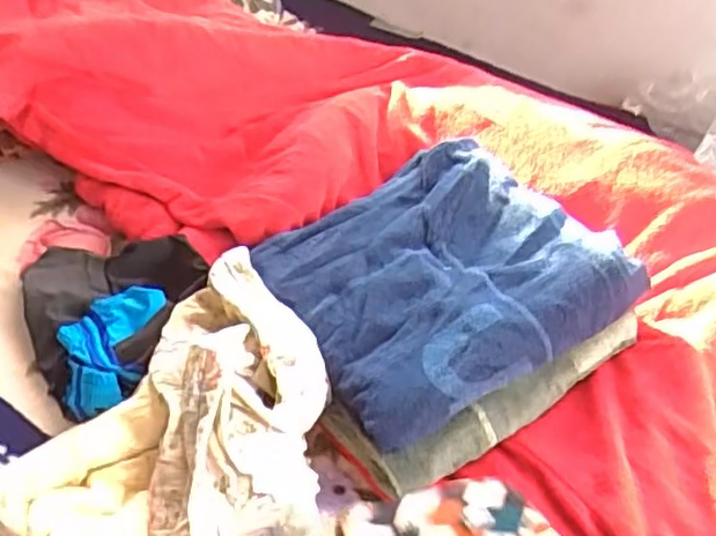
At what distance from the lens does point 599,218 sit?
33.28 inches

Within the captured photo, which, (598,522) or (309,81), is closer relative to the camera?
(598,522)

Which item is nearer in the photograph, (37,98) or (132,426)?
(132,426)

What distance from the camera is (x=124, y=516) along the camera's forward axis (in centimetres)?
71.0

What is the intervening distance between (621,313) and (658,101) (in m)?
0.461

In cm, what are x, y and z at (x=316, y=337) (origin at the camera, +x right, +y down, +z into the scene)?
(-4.6, 7.7, 80.0)

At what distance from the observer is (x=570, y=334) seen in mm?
753

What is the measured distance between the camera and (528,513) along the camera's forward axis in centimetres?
55.8

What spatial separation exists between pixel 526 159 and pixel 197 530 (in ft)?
1.860

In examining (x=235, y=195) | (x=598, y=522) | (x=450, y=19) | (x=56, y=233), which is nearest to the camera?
(x=598, y=522)

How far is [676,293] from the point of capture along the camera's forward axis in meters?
0.804

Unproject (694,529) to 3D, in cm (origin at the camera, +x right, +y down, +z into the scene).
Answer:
(29.2, 22.8, 65.1)

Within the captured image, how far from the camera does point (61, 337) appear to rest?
0.876 m

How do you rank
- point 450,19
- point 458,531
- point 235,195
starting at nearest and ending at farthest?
1. point 458,531
2. point 235,195
3. point 450,19

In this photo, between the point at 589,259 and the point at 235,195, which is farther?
the point at 235,195

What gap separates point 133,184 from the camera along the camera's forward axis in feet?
3.393

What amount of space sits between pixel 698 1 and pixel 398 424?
29.32 inches

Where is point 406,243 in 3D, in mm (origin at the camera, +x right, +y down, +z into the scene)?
(55, -28, 840)

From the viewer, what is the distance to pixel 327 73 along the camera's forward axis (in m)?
1.040

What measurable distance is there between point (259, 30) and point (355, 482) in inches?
25.39

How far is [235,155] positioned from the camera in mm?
1048

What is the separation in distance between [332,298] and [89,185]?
0.482 m

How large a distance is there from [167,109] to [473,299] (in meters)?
0.564
